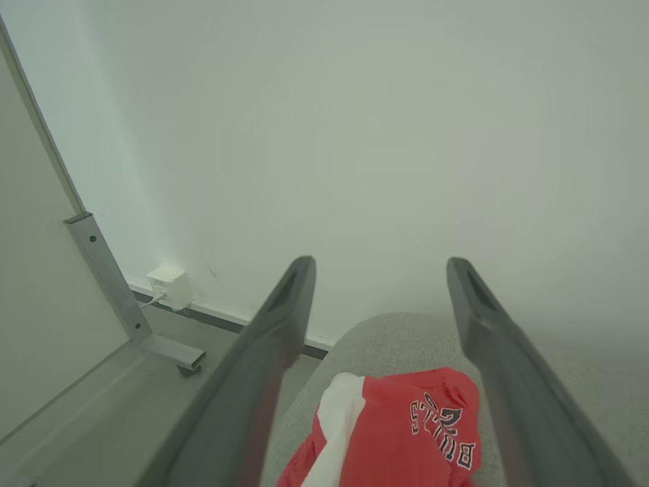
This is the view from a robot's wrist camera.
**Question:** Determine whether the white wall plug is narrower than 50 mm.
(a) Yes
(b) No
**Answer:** b

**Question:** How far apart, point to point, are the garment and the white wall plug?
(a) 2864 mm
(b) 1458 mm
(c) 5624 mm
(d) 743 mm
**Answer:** d

